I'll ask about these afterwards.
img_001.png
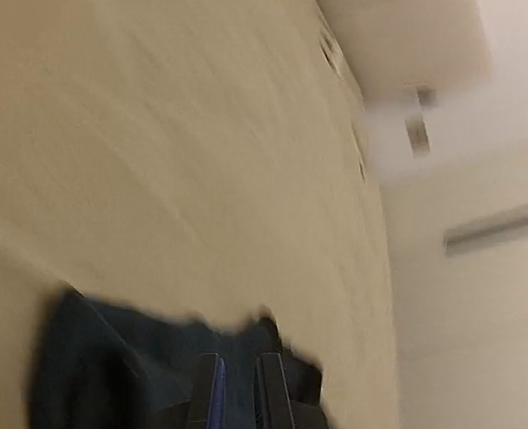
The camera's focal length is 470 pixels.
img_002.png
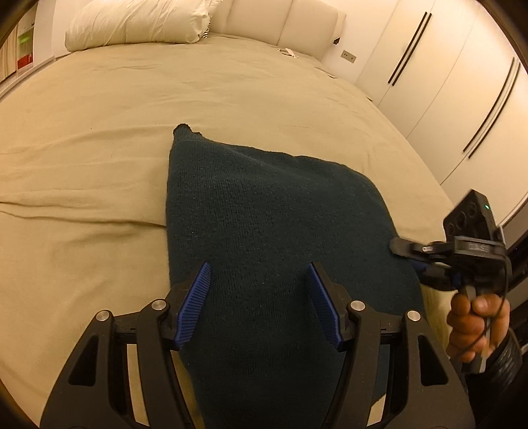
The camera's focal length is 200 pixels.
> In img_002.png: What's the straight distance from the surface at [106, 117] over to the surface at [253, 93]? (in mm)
305 mm
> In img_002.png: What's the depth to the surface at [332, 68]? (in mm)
1608 mm
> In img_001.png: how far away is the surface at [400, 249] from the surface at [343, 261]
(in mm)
1397 mm
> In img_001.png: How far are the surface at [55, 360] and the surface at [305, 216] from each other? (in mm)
521 mm
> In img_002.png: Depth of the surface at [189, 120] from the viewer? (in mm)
265 mm
